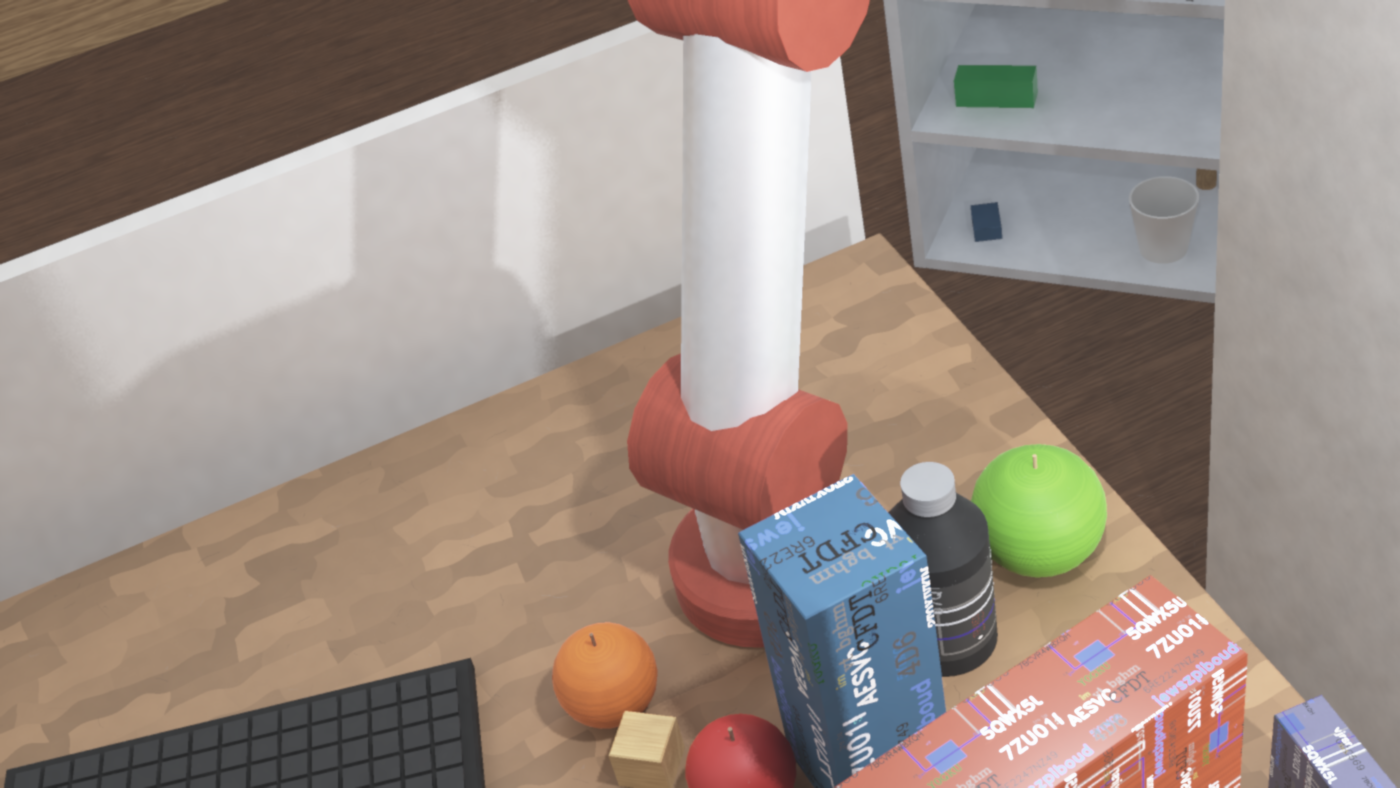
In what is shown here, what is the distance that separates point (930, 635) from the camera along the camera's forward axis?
3.042 feet

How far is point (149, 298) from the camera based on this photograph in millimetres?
1229

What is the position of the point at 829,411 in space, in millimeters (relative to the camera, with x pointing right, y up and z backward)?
(76, -10, -1044)

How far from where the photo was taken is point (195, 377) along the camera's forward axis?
4.207ft

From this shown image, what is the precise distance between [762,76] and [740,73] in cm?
1.2

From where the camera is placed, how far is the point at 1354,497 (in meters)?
1.524

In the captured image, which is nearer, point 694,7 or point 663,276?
point 694,7

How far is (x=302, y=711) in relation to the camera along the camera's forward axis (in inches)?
43.88

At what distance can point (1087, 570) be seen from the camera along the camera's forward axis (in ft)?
3.645

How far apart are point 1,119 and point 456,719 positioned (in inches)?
93.97

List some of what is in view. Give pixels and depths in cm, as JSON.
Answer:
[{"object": "bottle", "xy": [952, 564], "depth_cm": 100.5}]

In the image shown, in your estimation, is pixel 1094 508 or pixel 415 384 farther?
pixel 415 384

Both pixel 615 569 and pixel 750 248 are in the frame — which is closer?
pixel 750 248

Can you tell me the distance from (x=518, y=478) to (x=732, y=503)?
27.3 centimetres

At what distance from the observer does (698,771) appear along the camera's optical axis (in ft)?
3.259

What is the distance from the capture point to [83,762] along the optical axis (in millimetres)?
1115

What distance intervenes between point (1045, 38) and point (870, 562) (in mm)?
1603

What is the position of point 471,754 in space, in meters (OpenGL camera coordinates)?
(-0.137, -0.216, -1.072)
